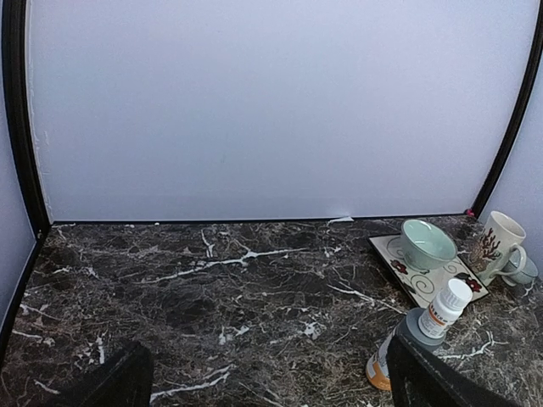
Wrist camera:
Operator: Moving left or right — which one takes the gripper toward the white cap seen at (456, 294)?
Robot: Right
Operator: is the small white bottle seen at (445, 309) left of the gripper?
Robot: No
Operator: Would the gripper's fingertips pass the white cap seen at (456, 294) on a forward move of 4 cm?
Robot: No
